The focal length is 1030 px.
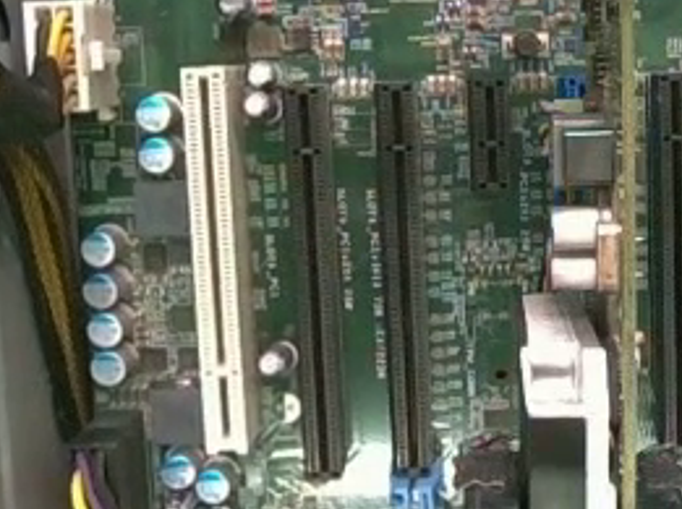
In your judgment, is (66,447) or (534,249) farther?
(66,447)

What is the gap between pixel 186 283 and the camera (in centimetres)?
24.7

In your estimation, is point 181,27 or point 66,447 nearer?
point 181,27

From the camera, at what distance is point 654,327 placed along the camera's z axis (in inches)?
9.10

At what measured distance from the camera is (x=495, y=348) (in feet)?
0.787

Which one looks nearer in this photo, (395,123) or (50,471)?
(395,123)

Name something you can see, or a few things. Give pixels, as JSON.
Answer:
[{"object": "gpu", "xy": [573, 424]}]

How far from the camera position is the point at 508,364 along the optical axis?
0.788 feet

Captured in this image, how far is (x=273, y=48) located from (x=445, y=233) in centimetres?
5.7

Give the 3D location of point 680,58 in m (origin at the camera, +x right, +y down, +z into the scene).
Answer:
(0.077, -0.044, 0.223)

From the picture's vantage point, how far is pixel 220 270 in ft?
0.762

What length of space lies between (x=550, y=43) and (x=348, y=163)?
2.10 inches

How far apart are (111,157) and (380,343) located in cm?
7.4

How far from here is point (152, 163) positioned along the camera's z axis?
235 mm

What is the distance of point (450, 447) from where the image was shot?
9.70 inches

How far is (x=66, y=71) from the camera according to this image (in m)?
0.216

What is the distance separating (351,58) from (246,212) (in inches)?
1.67

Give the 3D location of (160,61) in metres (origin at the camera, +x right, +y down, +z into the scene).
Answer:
(-0.040, -0.044, 0.238)
